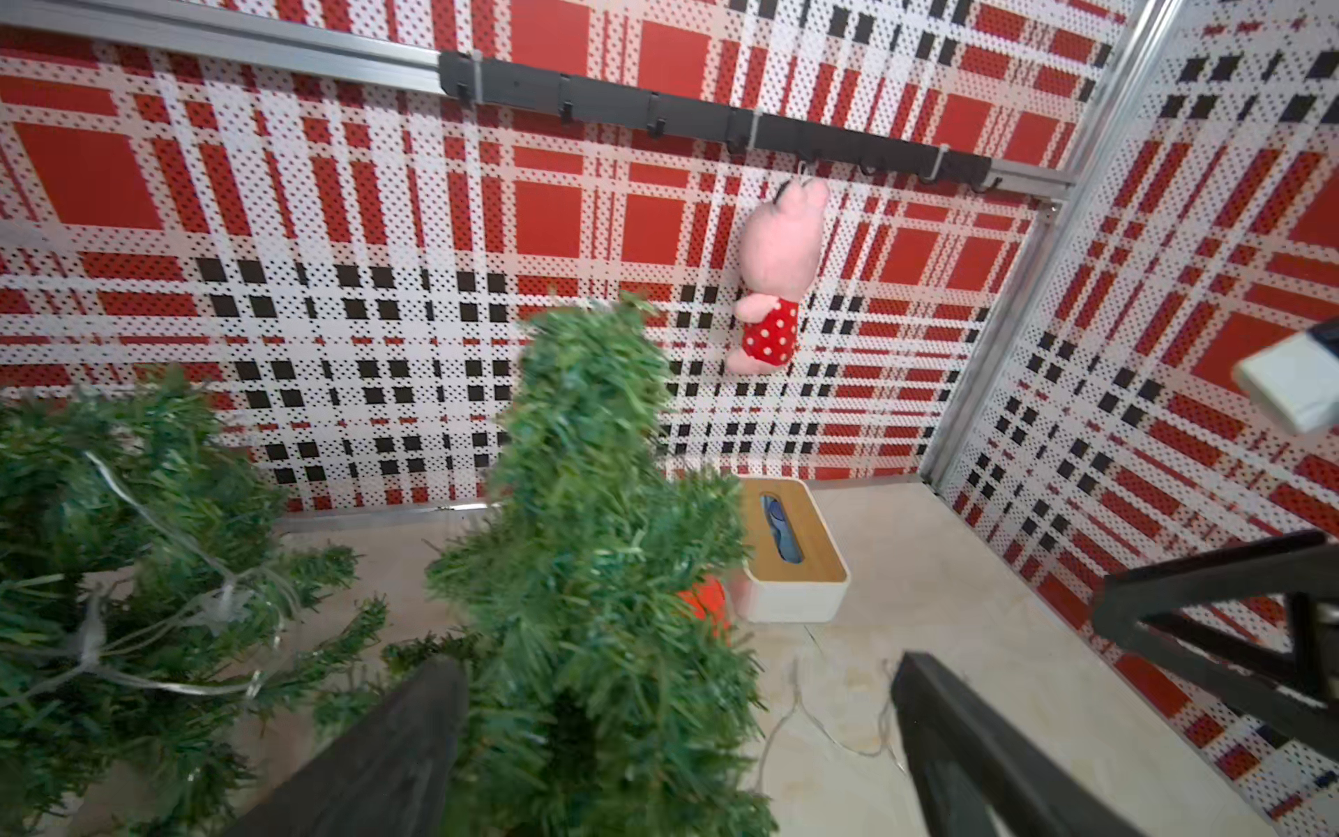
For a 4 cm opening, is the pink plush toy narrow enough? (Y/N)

N.

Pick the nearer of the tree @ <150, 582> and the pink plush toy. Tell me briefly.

The tree is closer.

